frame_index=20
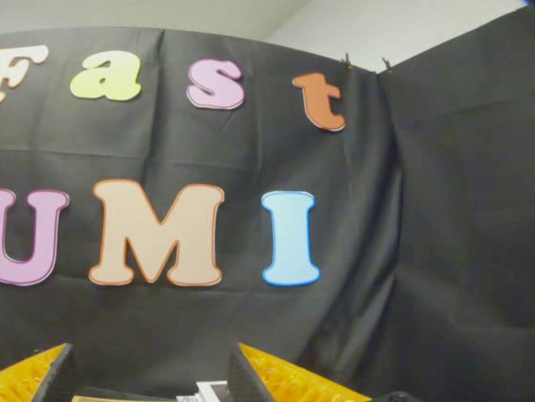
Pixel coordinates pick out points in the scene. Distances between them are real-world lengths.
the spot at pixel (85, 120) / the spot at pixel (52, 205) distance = 35 cm
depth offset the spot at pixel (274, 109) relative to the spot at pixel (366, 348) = 18 cm
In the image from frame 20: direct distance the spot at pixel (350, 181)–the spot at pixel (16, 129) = 116 cm
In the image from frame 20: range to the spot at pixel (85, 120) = 86 cm
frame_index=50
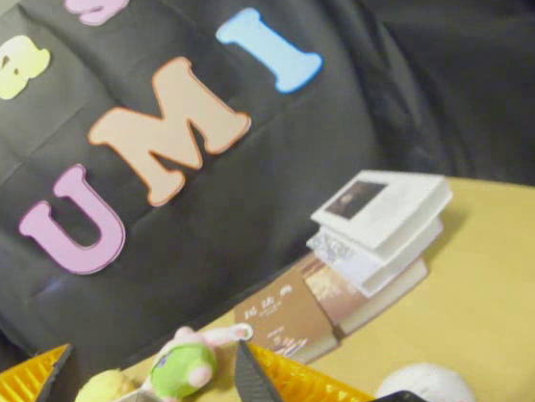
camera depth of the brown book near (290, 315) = 54 cm
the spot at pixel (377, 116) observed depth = 86 cm
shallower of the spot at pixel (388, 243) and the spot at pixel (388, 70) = the spot at pixel (388, 243)
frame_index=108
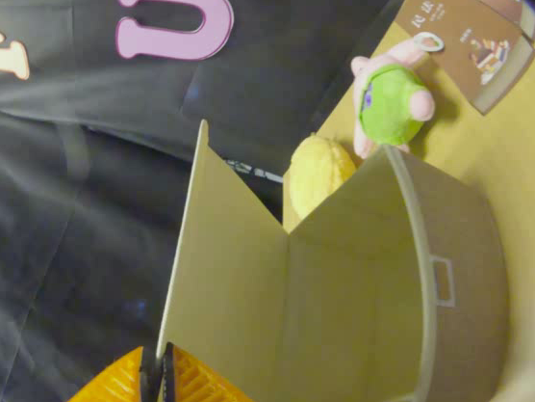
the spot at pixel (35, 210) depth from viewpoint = 80 cm
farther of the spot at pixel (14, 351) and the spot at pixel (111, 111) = the spot at pixel (111, 111)
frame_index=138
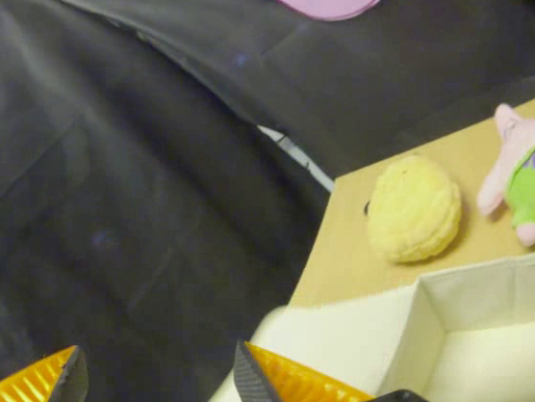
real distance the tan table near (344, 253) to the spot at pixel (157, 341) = 43 cm
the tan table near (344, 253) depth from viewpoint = 62 cm
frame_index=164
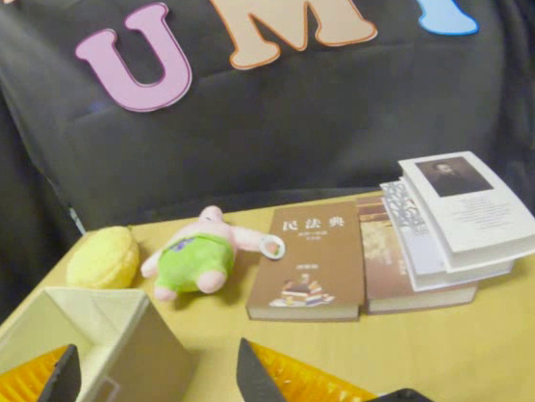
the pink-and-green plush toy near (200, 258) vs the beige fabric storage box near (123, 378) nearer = the beige fabric storage box
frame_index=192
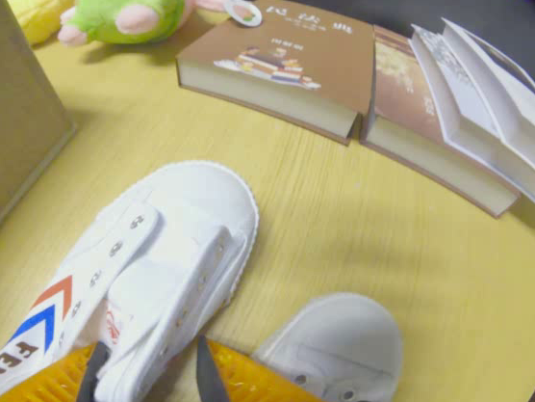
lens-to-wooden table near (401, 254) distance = 22 cm
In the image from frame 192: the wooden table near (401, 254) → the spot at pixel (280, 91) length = 17 cm
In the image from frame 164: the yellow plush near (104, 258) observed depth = 55 cm
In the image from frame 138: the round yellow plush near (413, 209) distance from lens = 42 cm
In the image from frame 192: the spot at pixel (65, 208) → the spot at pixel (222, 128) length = 15 cm
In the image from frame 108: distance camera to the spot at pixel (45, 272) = 71 cm
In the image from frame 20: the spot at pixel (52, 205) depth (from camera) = 75 cm
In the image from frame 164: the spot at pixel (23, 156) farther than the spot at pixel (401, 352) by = 50 cm
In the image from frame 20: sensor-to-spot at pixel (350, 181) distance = 111 cm
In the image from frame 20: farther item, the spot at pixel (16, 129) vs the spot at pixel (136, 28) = the spot at pixel (136, 28)
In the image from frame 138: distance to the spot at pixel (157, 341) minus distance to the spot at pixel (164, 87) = -24 cm
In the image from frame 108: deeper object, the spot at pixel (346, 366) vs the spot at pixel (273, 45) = the spot at pixel (273, 45)
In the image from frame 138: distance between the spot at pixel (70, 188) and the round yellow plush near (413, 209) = 66 cm
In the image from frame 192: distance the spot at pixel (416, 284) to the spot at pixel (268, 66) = 23 cm
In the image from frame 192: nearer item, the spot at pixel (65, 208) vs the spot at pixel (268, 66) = the spot at pixel (65, 208)
